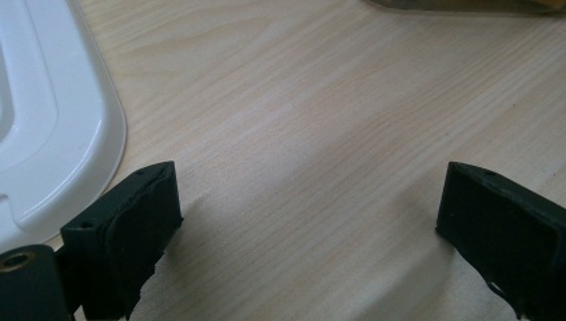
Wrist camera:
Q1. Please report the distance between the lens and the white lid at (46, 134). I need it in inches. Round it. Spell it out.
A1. four inches

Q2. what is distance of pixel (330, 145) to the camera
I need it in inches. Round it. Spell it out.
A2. five inches

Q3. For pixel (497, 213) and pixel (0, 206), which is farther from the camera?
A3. pixel (0, 206)

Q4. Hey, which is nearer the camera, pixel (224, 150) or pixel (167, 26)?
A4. pixel (224, 150)

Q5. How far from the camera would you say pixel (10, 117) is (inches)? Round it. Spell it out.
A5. five inches

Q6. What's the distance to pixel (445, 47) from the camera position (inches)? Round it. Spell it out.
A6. five inches

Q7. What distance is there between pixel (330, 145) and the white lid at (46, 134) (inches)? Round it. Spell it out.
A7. four inches

